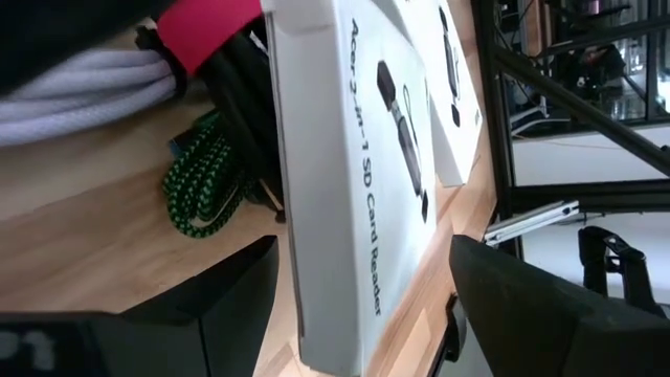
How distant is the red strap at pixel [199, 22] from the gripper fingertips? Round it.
Roughly 8 cm
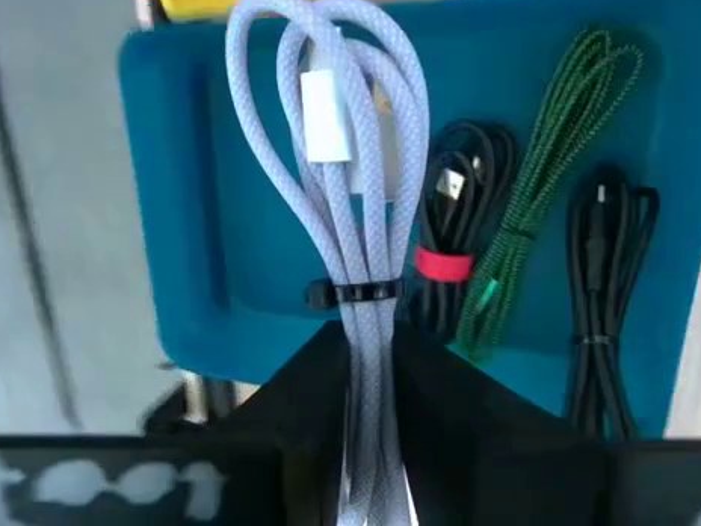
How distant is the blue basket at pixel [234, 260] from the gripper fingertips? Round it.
Roughly 25 cm
